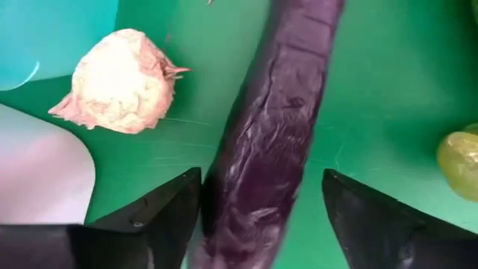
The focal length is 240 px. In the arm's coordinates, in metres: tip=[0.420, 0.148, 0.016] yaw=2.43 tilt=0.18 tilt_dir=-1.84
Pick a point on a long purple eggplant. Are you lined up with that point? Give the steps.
Long purple eggplant: at (255, 176)
Where the gripper would land: (263, 179)
Gap right in the picture ~ -0.003 m
Gap up in the picture ~ 0.008 m
Picture right, in the arm's axes = (cos(yaw), sin(yaw)) = (cos(2.43), sin(2.43)) = (-0.757, 0.653)
Picture up, in the arm's axes = (-sin(yaw), cos(yaw)) = (-0.653, -0.757)
Move = gap right * picture right + gap up * picture up = -0.003 * (-0.757, 0.653) + 0.008 * (-0.653, -0.757) = (-0.003, -0.008) m
Target = tip + move = (0.420, 0.148) + (-0.003, -0.008) = (0.417, 0.140) m
Distance to move = sqrt((-0.003)**2 + (-0.008)**2) = 0.009 m
Lined up (within 0.02 m)? 0.009 < 0.02, so yes
